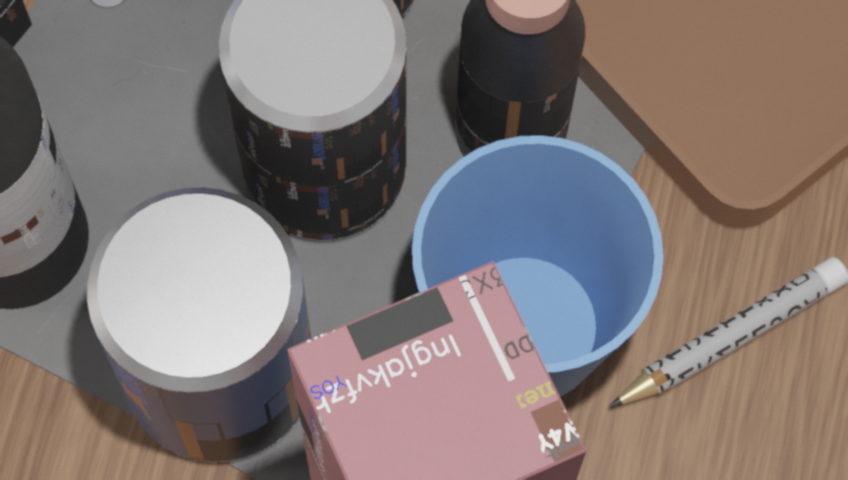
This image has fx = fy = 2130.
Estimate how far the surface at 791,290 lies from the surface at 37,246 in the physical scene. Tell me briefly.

About 29.2 centimetres, straight-line.

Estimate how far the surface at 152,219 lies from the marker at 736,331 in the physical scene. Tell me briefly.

About 23.9 centimetres, straight-line.

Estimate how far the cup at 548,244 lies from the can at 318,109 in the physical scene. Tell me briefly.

About 13.5 centimetres, straight-line.

